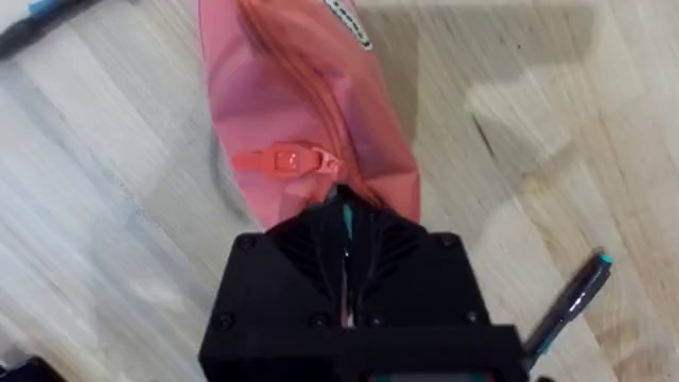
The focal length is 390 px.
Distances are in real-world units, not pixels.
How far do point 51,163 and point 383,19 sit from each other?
0.248m

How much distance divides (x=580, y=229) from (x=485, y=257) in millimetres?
65

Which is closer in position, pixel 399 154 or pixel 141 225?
pixel 399 154

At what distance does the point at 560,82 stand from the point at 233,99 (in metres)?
0.190

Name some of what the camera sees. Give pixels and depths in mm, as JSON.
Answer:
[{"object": "pink fabric", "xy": [308, 96], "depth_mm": 182}, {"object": "pen", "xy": [569, 302], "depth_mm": 276}]

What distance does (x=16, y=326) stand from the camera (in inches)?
12.94

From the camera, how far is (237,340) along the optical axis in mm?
117

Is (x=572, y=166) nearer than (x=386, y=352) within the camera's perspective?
No

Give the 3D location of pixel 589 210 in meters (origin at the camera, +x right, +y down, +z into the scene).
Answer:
(0.164, 0.017, 0.259)

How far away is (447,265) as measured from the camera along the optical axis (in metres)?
0.151

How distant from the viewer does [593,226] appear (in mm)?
263

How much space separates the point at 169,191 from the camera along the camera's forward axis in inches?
10.83

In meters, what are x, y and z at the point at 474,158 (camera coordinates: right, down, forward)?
(0.085, -0.018, 0.252)

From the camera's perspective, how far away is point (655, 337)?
291 millimetres

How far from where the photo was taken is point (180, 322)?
0.315m

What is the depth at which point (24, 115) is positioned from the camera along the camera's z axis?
0.262m

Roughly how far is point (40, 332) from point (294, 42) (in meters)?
0.337

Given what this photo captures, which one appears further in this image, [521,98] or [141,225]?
[141,225]
